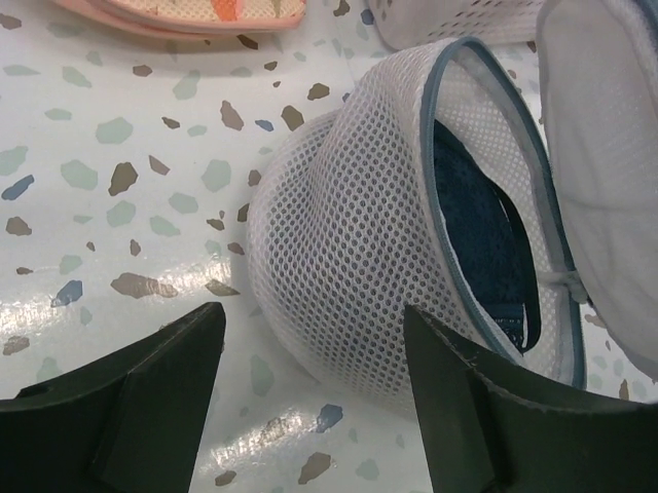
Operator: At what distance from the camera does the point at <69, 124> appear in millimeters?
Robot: 209 mm
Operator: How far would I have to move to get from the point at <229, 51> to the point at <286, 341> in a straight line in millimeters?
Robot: 187 mm
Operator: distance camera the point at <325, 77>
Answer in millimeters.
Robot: 281 mm
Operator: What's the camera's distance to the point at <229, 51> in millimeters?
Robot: 256 mm
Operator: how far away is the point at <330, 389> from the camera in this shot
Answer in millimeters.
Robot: 229 mm
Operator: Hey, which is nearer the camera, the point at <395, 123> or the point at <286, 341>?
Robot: the point at <395, 123>
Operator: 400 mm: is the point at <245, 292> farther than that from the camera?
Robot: nope
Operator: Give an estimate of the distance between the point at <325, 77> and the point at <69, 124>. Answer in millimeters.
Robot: 161 mm
